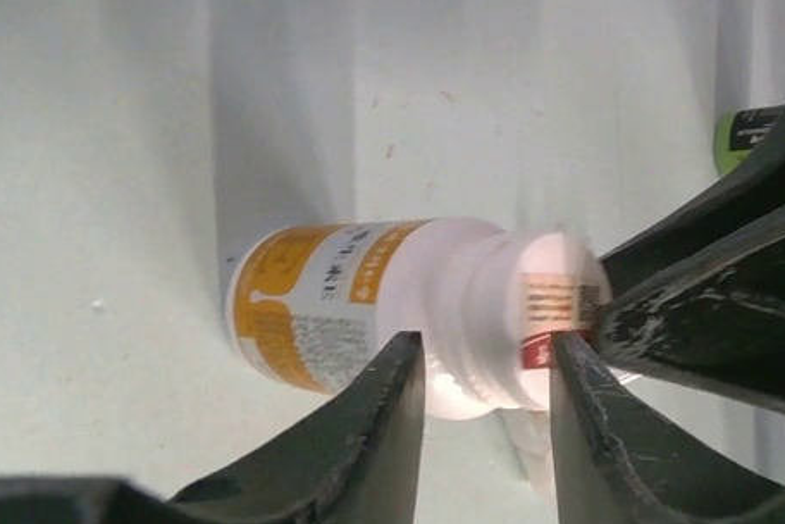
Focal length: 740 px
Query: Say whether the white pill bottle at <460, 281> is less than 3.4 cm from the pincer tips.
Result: Yes.
